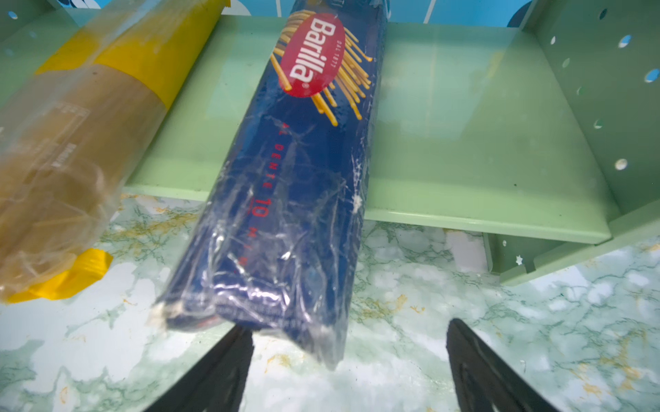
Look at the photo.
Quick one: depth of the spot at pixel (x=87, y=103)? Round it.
In camera coordinates, the spot at pixel (x=87, y=103) has a depth of 12 cm.

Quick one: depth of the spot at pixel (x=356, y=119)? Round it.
In camera coordinates, the spot at pixel (x=356, y=119) has a depth of 12 cm.

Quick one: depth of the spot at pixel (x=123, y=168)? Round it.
In camera coordinates, the spot at pixel (x=123, y=168) has a depth of 13 cm.

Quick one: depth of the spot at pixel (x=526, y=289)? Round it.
In camera coordinates, the spot at pixel (x=526, y=289) has a depth of 23 cm.

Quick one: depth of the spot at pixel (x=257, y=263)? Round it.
In camera coordinates, the spot at pixel (x=257, y=263) has a depth of 8 cm.

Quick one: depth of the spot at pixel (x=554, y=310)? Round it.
In camera coordinates, the spot at pixel (x=554, y=310) has a depth of 22 cm.

